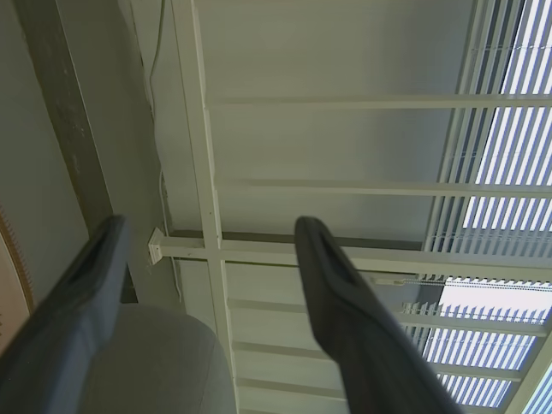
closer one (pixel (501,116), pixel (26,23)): pixel (26,23)
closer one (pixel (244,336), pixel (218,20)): pixel (218,20)
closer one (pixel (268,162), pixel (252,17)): pixel (252,17)
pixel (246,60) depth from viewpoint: 100.0 centimetres
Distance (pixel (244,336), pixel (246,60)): 79.2 centimetres
